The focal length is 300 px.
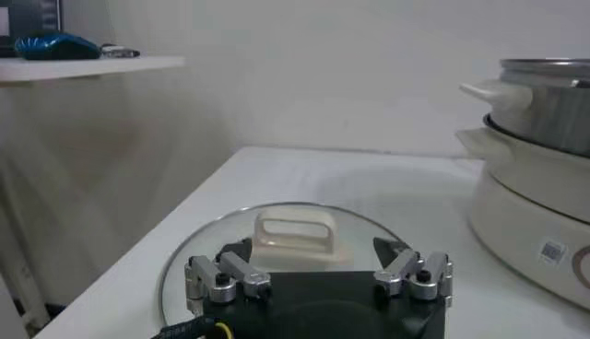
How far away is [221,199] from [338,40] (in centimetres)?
41.3

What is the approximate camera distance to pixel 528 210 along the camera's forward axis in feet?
0.99

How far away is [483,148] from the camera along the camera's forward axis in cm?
33.4

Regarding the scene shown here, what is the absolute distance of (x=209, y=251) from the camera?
36.8 centimetres

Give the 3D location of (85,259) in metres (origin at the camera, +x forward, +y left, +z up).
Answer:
(1.036, 0.735, -0.300)

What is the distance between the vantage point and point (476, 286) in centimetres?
32.0

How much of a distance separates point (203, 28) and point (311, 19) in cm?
24.4

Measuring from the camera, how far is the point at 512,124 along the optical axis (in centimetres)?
31.6

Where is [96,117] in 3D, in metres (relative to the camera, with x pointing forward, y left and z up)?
(0.812, 0.546, 0.149)

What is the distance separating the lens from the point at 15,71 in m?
0.31

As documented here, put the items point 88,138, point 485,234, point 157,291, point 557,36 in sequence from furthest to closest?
point 88,138
point 557,36
point 485,234
point 157,291

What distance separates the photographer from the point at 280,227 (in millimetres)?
336

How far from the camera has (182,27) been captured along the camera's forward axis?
2.240ft

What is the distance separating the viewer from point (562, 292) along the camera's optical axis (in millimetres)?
286

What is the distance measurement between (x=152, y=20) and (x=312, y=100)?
410mm

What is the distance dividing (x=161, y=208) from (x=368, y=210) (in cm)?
66.7

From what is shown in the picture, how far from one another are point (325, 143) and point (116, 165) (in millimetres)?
603

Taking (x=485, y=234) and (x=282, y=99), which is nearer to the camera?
(x=485, y=234)

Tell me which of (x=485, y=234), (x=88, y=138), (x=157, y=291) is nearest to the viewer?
(x=157, y=291)

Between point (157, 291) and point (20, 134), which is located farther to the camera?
point (20, 134)

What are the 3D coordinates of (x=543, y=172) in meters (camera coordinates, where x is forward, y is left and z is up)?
(0.284, -0.233, 0.000)

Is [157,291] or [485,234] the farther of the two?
[485,234]

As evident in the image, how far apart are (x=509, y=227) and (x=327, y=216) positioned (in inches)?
7.83
